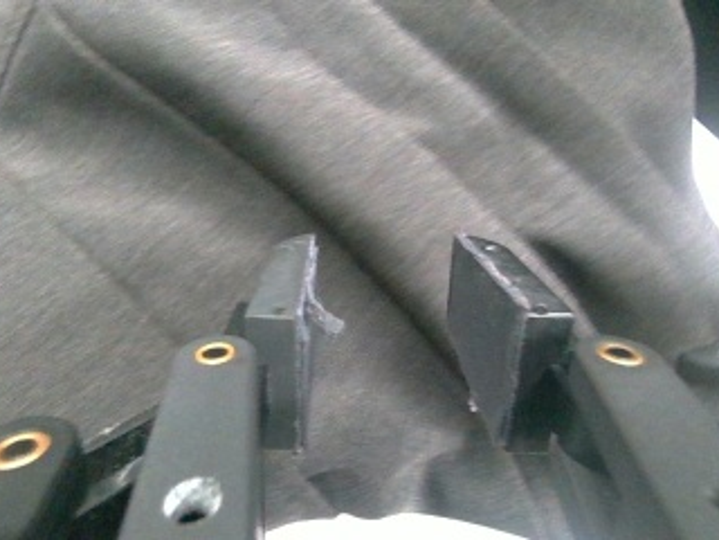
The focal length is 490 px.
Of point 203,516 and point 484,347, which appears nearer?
point 203,516

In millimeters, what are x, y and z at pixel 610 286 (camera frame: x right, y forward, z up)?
(110, 221, -7)

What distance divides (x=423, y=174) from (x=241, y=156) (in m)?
0.077

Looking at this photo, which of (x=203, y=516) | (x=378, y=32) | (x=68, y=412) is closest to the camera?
(x=203, y=516)

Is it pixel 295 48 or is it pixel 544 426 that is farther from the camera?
pixel 295 48

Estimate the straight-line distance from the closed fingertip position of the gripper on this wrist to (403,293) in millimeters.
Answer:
87

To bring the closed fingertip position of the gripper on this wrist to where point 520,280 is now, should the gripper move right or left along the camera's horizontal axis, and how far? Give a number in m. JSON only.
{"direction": "right", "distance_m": 0.026}

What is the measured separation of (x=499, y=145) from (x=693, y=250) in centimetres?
9.7

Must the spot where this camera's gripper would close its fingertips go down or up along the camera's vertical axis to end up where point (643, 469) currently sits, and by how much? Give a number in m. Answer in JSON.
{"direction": "down", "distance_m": 0.020}

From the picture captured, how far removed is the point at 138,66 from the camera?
19.4 cm

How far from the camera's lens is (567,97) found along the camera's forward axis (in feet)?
0.746

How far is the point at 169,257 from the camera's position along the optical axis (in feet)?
0.608

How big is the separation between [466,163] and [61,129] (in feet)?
0.570

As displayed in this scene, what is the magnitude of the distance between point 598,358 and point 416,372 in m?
0.127

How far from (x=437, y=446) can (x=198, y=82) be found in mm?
175

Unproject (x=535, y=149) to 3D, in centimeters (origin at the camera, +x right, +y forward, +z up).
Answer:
(8.2, 23.2, 5.6)

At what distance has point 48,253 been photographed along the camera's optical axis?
0.573 feet

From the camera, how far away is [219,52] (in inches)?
7.75

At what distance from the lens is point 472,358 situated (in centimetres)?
10.9

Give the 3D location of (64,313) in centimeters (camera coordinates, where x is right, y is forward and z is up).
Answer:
(-10.7, 17.0, -1.6)

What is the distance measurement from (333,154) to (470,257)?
0.103m

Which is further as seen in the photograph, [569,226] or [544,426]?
[569,226]

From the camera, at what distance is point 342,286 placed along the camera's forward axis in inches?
8.02

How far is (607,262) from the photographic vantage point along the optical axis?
219mm

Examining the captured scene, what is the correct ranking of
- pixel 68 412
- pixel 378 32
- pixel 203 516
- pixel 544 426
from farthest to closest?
pixel 378 32, pixel 68 412, pixel 544 426, pixel 203 516

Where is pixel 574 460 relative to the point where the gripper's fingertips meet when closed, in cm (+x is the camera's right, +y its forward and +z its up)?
(2.8, -3.7, -2.7)

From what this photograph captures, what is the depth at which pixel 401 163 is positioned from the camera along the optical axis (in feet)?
0.673
